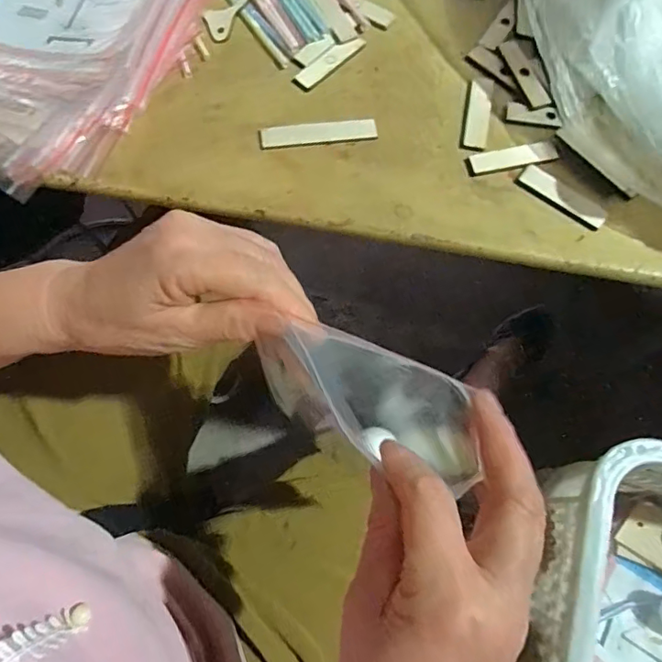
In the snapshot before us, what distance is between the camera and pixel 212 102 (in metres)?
0.376

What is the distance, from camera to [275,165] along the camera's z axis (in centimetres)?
35.6

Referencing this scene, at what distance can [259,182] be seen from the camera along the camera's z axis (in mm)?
350

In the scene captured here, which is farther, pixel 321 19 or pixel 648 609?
pixel 648 609

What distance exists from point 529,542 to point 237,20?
1.305 feet

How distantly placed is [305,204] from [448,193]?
0.096m

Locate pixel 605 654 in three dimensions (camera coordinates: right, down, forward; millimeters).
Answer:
(215, 253, 409)

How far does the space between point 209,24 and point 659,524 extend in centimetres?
58.4

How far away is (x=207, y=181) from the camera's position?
348mm

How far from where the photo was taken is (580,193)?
34.7 cm

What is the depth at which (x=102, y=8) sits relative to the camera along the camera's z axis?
0.389 m

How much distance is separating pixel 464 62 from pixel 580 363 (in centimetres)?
70.1

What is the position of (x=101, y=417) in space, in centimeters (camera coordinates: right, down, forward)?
(-18.2, 6.9, 41.3)

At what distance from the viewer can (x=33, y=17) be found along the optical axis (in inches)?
15.32

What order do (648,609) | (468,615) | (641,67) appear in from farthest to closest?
(648,609), (641,67), (468,615)

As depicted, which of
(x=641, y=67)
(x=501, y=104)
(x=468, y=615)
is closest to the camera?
(x=468, y=615)

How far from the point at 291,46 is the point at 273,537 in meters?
0.422

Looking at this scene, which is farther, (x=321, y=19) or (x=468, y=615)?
(x=321, y=19)

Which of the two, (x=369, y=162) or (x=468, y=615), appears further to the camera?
(x=369, y=162)

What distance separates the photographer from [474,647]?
18.3cm

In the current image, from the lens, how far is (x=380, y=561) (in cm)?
21.7

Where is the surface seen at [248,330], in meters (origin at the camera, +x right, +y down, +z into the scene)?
(-0.040, 0.000, 0.253)

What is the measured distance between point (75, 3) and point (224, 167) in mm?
190
